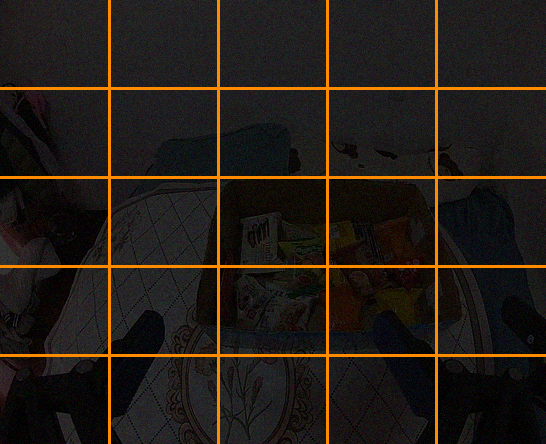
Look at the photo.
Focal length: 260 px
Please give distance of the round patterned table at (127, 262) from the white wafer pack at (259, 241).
0.275 m
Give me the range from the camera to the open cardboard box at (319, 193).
0.449 m
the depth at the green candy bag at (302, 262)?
0.407 m
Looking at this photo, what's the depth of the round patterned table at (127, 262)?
0.454 m
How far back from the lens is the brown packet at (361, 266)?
0.398 m
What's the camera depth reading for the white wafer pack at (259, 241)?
0.447 m
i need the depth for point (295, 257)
0.413 m
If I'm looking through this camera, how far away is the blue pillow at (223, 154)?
1.233 m
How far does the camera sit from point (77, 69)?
0.923 m
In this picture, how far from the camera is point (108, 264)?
0.463 m
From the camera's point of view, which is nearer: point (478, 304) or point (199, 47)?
point (478, 304)
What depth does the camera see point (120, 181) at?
1.538 m
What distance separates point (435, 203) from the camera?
1.117 m
